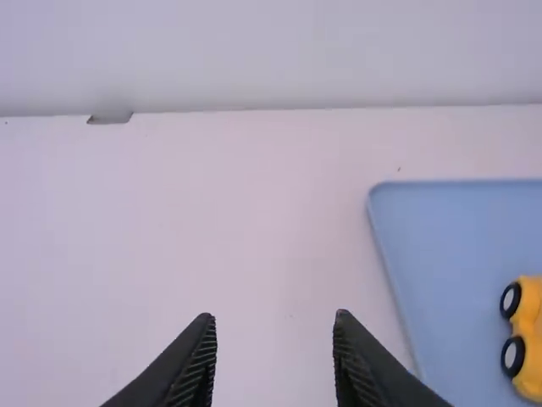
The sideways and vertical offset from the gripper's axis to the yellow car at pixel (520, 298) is 189 millimetres to the right and 100 millimetres down.
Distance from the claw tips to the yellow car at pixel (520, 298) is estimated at 249 millimetres.
